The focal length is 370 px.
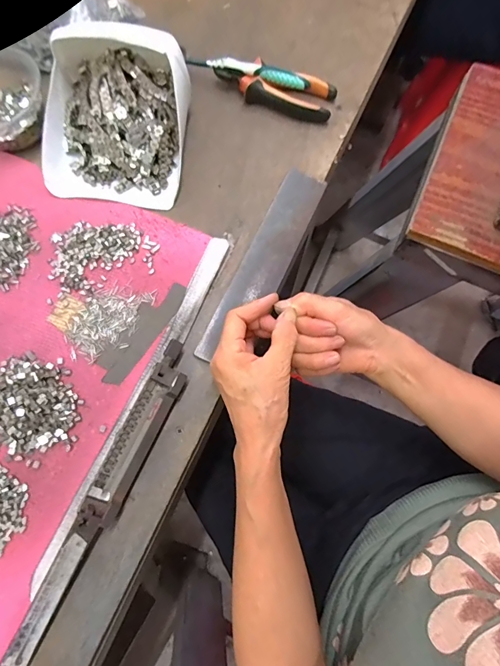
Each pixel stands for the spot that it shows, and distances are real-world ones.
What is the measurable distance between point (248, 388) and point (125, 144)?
1.008 feet

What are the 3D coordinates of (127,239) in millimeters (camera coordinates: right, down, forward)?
(-134, -102, 400)

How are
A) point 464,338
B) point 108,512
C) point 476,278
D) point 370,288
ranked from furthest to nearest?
1. point 464,338
2. point 370,288
3. point 476,278
4. point 108,512

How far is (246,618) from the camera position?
0.292 metres

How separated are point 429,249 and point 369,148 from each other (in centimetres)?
96.5

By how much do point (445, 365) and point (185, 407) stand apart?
262 millimetres

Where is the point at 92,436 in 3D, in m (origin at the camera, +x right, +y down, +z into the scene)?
(-0.150, 0.098, 0.349)

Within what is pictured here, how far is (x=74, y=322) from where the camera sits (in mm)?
380

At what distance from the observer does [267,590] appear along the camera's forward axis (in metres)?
0.290

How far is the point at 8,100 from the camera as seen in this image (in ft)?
1.467

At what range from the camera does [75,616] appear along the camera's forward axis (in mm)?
323

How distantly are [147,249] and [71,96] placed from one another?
0.212m

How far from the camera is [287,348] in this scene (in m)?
0.313

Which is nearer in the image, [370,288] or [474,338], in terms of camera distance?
[370,288]

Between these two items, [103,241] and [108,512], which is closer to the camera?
[108,512]

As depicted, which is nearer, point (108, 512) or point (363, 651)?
point (363, 651)

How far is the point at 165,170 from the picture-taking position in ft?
1.403

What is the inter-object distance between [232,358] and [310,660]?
0.815 feet

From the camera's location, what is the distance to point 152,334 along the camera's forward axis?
38.0 cm

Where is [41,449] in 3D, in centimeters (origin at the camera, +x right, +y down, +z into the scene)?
(-19.6, 10.9, 34.5)

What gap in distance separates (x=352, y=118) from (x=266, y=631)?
21.39 inches

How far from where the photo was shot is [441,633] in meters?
0.235

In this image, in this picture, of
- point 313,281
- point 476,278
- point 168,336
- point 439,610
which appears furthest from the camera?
point 313,281
